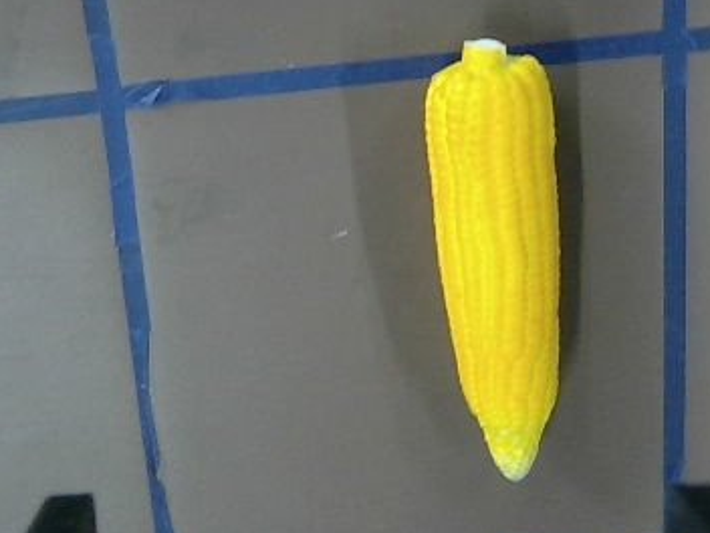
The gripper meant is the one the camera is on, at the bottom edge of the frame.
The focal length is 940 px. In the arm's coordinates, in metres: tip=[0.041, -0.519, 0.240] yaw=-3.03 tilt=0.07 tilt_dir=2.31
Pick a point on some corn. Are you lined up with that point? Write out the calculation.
Corn: at (489, 110)
Going straight down, the gripper lands at: (315, 214)
Error right in the picture ~ 0.065 m
Error up in the picture ~ 0.049 m
Picture right, in the arm's axes = (cos(yaw), sin(yaw)) = (cos(-3.03), sin(-3.03)) = (-0.994, -0.111)
Picture up, in the arm's axes = (-sin(yaw), cos(yaw)) = (0.111, -0.994)
Move = error right * picture right + error up * picture up = 0.065 * (-0.994, -0.111) + 0.049 * (0.111, -0.994) = (-0.059, -0.056) m
Goal = tip + move = (0.041, -0.519) + (-0.059, -0.056) = (-0.018, -0.575) m
Length of the move = sqrt((-0.059)**2 + (-0.056)**2) = 0.081 m
Lined up (within 0.02 m)? 0.081 >= 0.02, so no
